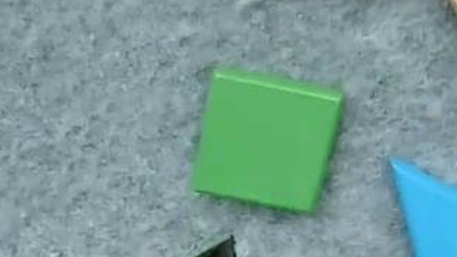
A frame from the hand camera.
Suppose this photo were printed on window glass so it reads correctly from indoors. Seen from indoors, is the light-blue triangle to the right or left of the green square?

Right.

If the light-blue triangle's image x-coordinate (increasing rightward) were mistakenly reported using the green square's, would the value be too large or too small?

Too small.

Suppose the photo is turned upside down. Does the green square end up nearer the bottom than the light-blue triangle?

Yes.

